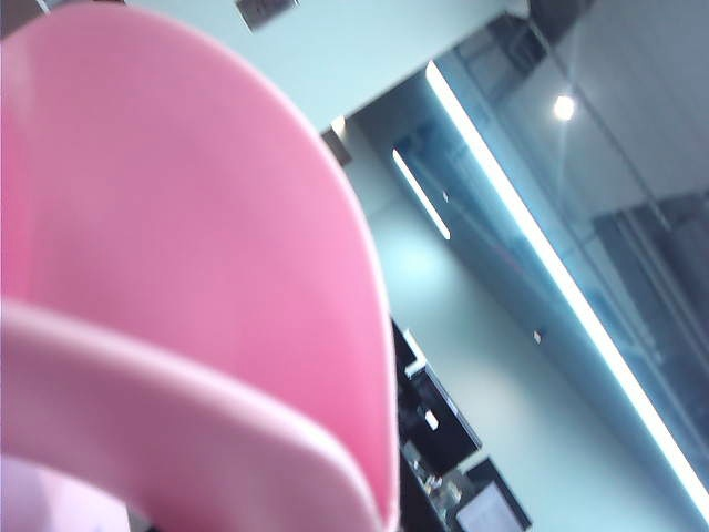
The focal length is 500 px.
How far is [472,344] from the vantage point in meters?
4.95

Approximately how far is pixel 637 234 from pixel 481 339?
205.3 cm

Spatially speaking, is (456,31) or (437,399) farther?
(437,399)

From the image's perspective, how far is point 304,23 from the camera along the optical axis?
211.5cm

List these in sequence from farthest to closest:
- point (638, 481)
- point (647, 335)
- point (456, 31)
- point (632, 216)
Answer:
point (638, 481) → point (647, 335) → point (632, 216) → point (456, 31)

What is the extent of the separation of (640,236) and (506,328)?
197.8 cm

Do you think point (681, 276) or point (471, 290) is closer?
point (681, 276)

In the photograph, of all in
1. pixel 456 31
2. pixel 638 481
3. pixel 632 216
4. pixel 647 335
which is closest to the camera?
pixel 456 31

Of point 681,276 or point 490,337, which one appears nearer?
point 681,276

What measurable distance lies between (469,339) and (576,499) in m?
1.62

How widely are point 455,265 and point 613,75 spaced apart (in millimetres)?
3104

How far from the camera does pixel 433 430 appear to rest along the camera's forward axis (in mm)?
4003

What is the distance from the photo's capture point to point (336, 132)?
19.231 feet

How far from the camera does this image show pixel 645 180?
2.56 meters

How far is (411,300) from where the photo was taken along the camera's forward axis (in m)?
5.20

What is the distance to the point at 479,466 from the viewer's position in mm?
4110

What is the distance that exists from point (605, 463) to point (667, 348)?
1.31 metres

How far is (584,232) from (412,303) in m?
2.04

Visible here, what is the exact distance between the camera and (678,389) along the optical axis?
149.77 inches

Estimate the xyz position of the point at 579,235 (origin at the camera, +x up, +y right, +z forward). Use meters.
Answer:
(0.203, 1.538, 3.550)

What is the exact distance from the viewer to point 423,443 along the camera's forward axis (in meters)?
4.01

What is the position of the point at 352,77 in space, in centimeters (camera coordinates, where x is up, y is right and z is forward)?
(84.7, -3.6, 228.2)

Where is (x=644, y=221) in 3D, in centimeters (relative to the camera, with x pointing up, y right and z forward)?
(27.4, 179.4, 320.8)
